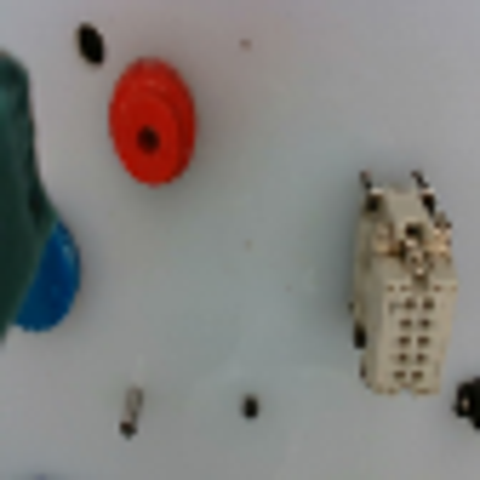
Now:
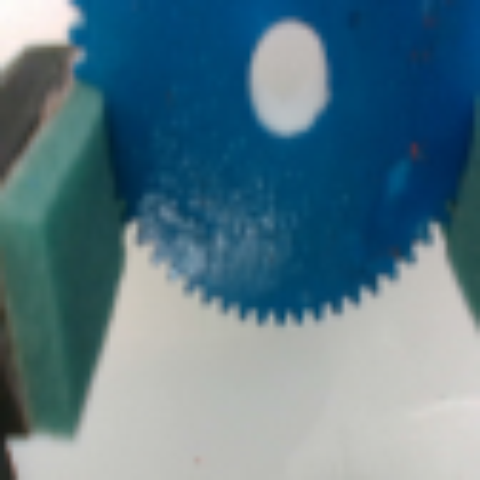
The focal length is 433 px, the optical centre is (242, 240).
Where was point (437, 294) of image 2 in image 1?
out of view
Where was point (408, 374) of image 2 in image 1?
out of view
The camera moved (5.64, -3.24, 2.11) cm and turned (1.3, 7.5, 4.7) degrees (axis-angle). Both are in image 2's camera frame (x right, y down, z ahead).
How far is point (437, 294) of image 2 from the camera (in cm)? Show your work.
In image 1: out of view, so can't triangulate
Depth ~ 29.3 cm
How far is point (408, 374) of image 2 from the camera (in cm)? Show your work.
In image 1: out of view, so can't triangulate
Depth ~ 31.5 cm
